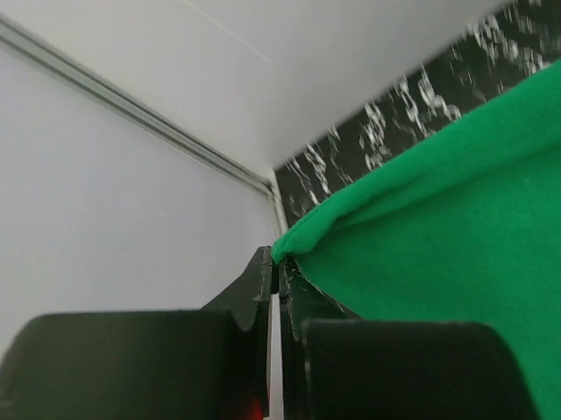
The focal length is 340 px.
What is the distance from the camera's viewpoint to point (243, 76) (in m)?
0.626

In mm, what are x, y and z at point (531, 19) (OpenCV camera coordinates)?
(423, -328, 573)

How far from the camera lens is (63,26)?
50.2 centimetres

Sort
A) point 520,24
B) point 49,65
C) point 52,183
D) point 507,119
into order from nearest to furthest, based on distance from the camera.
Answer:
point 507,119 < point 52,183 < point 49,65 < point 520,24

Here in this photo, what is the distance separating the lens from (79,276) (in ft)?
1.352

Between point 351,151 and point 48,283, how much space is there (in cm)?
57.2

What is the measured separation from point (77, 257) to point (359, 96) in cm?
59.8

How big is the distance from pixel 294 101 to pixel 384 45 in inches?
7.76

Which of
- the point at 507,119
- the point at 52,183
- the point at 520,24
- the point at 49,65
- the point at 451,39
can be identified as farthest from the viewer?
the point at 451,39

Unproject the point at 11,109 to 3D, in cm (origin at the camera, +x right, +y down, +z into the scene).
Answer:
(-35.8, -13.7, 44.8)

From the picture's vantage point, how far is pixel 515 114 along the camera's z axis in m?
0.167

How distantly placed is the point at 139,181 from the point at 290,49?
34.8 cm

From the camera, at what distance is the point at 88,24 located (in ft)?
1.661

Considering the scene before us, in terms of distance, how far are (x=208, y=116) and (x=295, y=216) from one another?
27.8 cm

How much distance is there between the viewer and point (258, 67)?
2.031 feet

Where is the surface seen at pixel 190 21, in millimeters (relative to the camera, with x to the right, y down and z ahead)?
(-143, -301, 530)

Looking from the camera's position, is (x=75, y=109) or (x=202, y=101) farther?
(x=202, y=101)

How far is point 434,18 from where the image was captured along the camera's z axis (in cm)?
61.2

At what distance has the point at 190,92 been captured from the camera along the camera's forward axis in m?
0.630

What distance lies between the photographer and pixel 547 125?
16.6cm

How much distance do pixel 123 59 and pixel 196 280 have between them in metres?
0.382

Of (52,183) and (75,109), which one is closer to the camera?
(52,183)

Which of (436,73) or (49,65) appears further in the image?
(436,73)
